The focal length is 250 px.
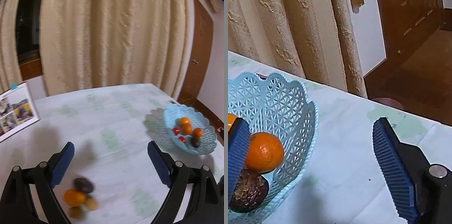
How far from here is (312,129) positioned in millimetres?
179

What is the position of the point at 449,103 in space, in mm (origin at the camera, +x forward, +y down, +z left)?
(1379, -25, -639)

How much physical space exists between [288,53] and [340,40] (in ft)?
0.776

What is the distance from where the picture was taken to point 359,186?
0.194 meters

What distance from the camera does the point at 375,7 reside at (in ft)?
4.394

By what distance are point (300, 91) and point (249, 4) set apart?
0.650 m

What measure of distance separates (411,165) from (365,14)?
132.3cm

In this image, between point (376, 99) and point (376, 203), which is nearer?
point (376, 203)

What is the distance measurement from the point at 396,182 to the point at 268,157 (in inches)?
5.37

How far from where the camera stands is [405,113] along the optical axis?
24.9cm

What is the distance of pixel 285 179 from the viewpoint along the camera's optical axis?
0.194 metres

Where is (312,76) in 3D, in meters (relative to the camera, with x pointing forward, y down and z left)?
(0.982, -0.140, 0.110)

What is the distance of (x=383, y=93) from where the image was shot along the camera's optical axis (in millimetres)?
1578

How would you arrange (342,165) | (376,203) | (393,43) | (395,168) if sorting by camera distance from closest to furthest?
(395,168)
(376,203)
(342,165)
(393,43)

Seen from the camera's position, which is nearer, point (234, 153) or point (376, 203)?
point (234, 153)

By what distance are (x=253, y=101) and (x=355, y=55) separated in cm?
82.3

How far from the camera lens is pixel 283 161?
0.215 metres

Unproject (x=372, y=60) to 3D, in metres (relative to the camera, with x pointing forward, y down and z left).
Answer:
(1.464, -0.302, -0.199)

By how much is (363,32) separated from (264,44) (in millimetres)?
671

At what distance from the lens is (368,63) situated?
1.435 m

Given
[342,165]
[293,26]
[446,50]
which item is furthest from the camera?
[446,50]

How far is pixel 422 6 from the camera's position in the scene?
177.3 cm
